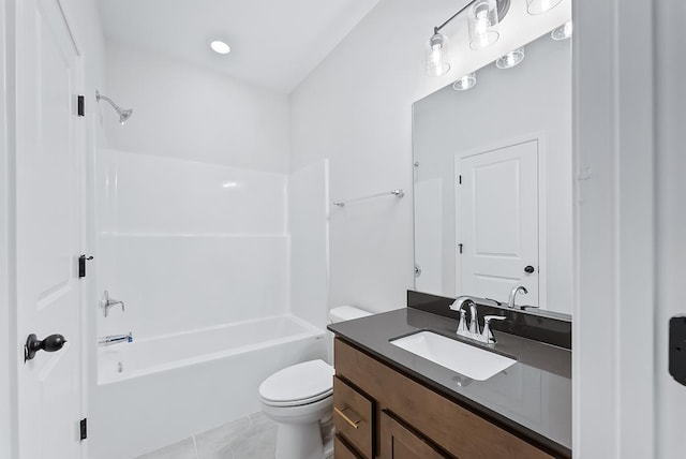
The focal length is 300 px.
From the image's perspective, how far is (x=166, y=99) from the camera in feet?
8.05

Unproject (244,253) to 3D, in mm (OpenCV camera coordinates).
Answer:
(-936, 230, 2824)

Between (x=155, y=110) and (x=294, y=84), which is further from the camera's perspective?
(x=294, y=84)

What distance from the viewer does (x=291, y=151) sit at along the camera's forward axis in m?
3.05

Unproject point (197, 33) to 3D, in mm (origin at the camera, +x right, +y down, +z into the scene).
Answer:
(-1070, -1441, 2180)

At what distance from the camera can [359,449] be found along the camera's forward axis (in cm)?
109

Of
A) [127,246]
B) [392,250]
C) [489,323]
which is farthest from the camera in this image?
[127,246]

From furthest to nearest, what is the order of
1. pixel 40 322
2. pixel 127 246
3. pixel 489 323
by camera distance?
pixel 127 246 > pixel 489 323 > pixel 40 322

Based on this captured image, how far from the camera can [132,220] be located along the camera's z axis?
233 centimetres

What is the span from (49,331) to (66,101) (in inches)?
34.7

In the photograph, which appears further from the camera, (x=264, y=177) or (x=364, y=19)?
(x=264, y=177)

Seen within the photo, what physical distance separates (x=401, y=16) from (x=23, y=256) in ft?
6.39

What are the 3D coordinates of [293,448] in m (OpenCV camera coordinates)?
(-0.26, 1.12, 1.52)

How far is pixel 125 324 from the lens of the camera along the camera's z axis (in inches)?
89.0

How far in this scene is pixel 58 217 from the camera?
1.05 meters

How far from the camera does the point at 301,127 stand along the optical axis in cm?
282

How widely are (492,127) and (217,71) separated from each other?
7.98ft

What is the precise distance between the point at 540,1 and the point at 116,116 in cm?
272

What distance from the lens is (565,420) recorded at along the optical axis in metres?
0.65

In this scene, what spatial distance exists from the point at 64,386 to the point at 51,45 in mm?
1210

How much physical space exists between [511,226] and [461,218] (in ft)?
0.78

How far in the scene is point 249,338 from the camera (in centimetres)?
277
